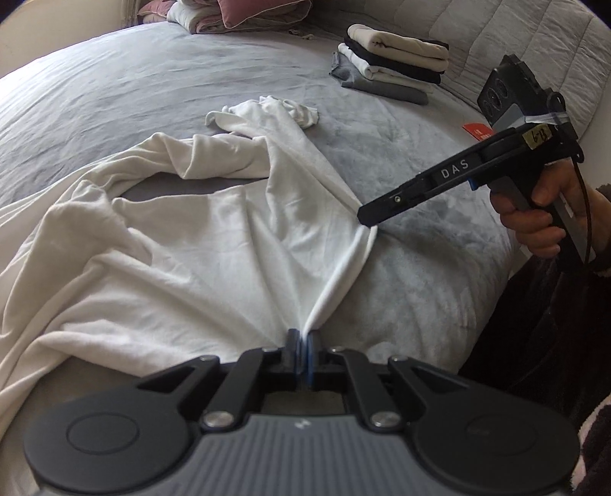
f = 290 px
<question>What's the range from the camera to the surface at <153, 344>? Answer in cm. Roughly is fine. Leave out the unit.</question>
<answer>13</answer>
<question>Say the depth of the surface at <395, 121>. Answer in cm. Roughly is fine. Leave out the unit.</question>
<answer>42</answer>
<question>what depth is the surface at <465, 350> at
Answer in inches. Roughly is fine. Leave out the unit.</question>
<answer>8</answer>
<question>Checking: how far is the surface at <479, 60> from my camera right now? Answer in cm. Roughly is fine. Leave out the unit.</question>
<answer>54</answer>
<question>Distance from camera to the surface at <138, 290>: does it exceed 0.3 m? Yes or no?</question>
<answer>no</answer>
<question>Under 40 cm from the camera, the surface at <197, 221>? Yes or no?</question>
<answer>yes</answer>
